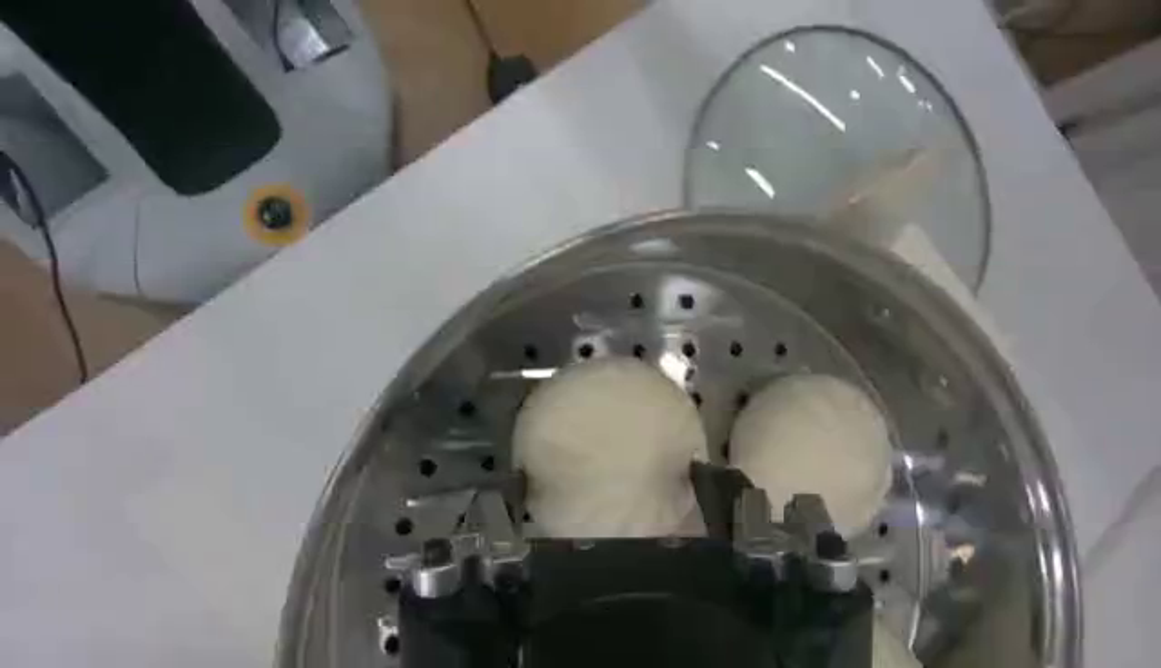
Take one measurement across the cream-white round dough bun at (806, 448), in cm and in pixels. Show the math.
Real size ~ 6.6 cm
Edge pixels: (731, 431), (889, 468)
Apparent size = sqrt((889 - 731)**2 + (468 - 431)**2) = 162 px
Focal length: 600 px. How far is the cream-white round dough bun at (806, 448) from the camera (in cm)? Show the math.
Distance = focal length * real size / apparent size = 600 * 6.6 / 162 = 24.4 cm
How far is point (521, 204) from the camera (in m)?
0.421
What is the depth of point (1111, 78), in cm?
95.0
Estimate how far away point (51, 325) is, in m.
0.943
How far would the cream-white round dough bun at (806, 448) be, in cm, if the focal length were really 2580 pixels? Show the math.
Distance = focal length * real size / apparent size = 2580 * 6.6 / 162 = 105.1 cm
